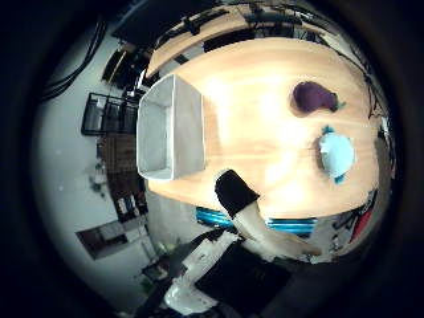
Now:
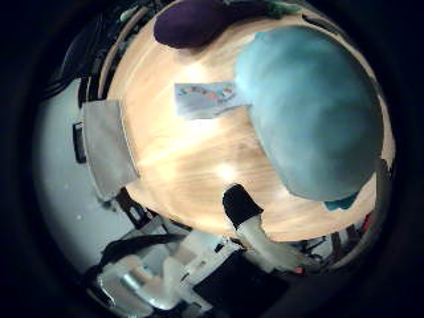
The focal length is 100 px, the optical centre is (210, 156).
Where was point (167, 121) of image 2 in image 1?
[275, 138]
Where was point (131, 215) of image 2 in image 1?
[119, 206]
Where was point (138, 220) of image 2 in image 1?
[124, 213]
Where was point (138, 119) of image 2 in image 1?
[238, 124]
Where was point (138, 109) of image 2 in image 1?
[241, 116]
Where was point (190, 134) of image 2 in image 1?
[289, 150]
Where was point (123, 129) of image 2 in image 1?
[202, 122]
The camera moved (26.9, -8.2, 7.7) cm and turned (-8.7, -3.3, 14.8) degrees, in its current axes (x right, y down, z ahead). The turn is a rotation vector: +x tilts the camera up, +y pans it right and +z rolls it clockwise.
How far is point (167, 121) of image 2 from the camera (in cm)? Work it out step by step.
Same point in image 1: (275, 138)
Lens distortion: too large to triangulate
Depth by eye ≈ 16.8 cm
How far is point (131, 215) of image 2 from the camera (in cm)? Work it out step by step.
Same point in image 1: (119, 206)
Lens distortion: too large to triangulate
Depth by eye ≈ 177.3 cm
